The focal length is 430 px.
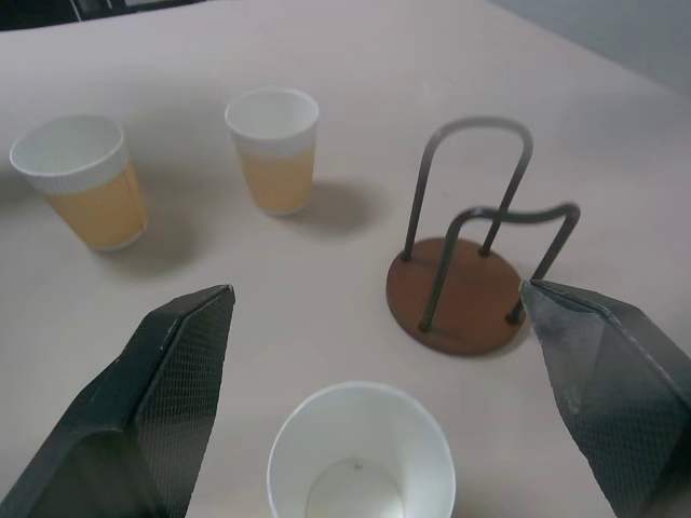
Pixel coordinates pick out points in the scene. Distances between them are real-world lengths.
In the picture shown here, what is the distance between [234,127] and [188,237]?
0.103 metres

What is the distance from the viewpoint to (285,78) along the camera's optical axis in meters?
0.533

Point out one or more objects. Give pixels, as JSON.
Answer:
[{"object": "holder", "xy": [459, 292]}]

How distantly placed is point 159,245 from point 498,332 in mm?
272

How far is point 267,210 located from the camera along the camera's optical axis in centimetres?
37.4

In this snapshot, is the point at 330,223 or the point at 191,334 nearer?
the point at 191,334

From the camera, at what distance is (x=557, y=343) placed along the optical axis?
3.42 inches

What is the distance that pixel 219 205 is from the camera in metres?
0.379

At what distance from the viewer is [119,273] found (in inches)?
12.96

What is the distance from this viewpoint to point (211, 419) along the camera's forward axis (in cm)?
8.3

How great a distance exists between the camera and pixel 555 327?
88 mm

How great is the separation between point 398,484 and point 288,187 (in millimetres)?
231

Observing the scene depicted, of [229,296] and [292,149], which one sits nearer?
[229,296]

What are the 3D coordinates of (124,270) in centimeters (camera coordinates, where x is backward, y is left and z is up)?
(-33.2, 16.9, -0.9)

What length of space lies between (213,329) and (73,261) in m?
0.312

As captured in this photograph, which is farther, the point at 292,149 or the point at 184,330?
the point at 292,149

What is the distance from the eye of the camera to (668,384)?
61mm

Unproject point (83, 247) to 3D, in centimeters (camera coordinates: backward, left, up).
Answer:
(-34.5, 21.0, 0.9)
